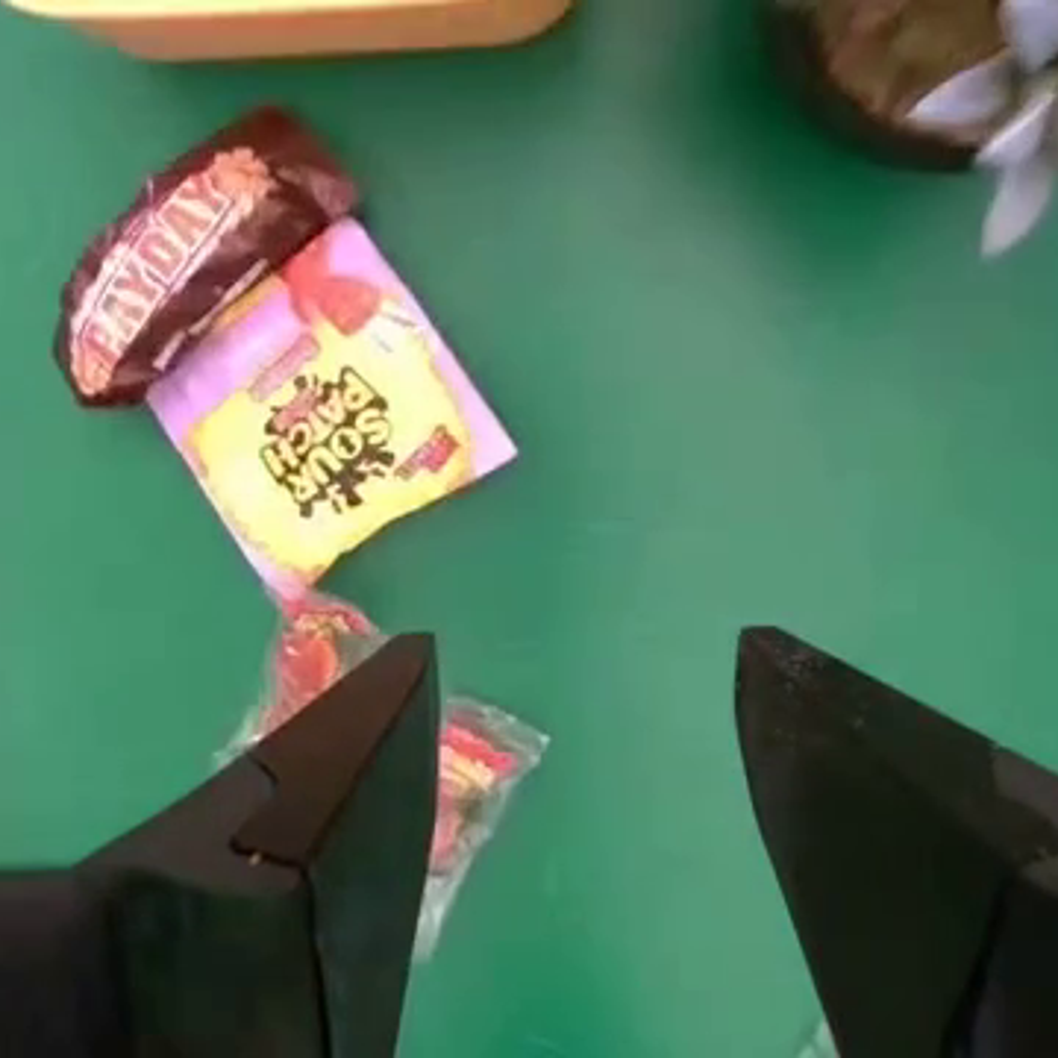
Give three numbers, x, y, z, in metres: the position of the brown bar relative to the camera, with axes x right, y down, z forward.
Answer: -0.075, -0.072, 0.248
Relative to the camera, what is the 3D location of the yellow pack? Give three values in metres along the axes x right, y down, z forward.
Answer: -0.043, -0.027, 0.265
